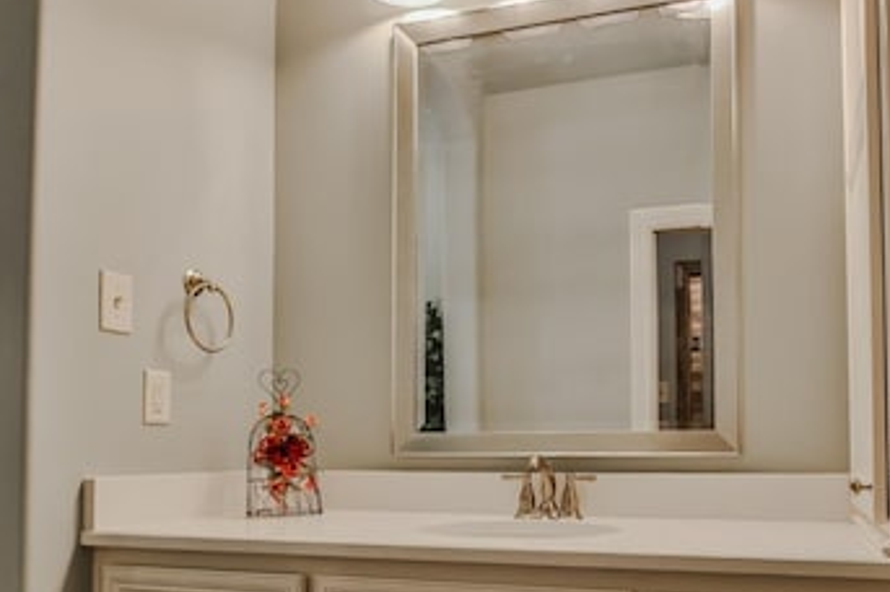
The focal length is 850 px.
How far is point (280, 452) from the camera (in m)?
1.980
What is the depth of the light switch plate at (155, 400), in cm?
183.6
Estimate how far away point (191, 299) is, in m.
1.961
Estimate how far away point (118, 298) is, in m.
1.728
